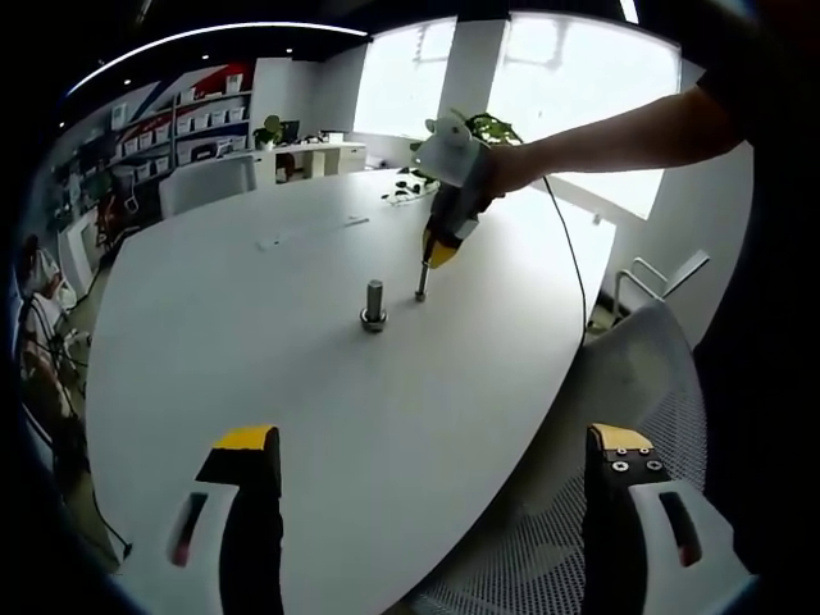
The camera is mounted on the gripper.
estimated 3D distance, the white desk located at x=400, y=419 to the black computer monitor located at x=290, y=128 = 4117 mm
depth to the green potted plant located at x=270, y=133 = 2330 mm
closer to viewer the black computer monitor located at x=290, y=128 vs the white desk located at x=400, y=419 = the white desk
